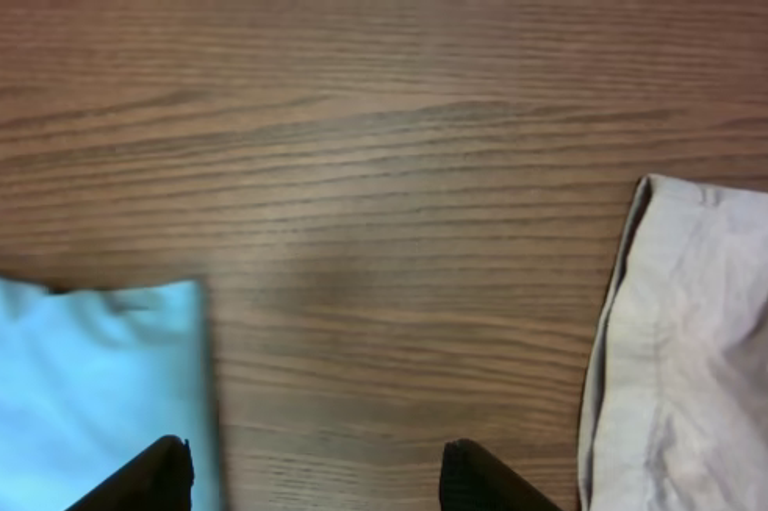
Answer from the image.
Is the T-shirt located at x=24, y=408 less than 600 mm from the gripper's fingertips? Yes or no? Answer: Yes
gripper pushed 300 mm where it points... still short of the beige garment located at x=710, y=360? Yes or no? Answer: No
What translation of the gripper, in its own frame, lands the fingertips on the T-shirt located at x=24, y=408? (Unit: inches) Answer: 6.3 in to the left, then 4.3 in down, then 5.9 in forward
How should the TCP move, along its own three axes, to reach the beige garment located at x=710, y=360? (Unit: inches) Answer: 8.6 in to the right, then 3.3 in down, then 6.4 in forward
